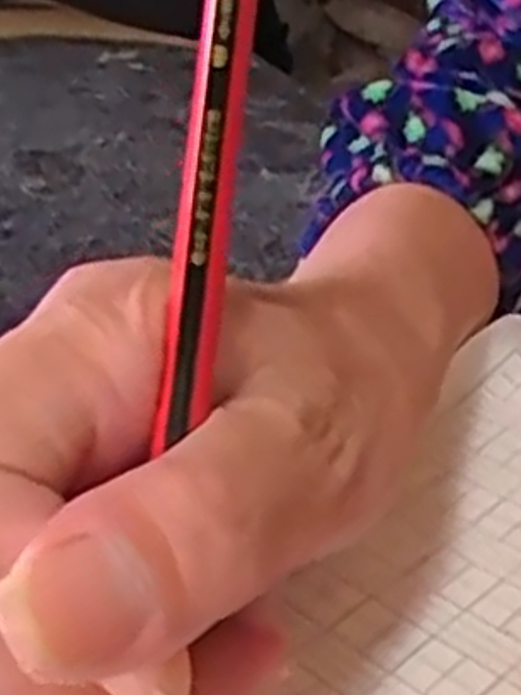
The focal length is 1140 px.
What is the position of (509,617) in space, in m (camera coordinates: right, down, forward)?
(0.046, 0.049, 0.212)

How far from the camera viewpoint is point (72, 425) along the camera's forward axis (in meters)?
0.15

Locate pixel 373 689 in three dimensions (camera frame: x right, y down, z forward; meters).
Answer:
(0.019, 0.057, 0.194)

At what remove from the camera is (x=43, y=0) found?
1.998 feet

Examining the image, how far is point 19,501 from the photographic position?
0.14 m

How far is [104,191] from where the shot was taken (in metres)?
0.39

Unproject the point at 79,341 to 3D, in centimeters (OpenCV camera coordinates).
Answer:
(-2.5, -0.1, 15.4)

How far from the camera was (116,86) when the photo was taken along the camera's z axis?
0.51 m

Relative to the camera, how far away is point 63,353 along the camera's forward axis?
0.500 feet

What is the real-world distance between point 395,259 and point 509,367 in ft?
0.19

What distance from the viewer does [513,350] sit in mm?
284

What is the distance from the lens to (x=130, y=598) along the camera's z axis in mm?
133

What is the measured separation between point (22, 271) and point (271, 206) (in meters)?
0.10

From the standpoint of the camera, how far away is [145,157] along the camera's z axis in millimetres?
422
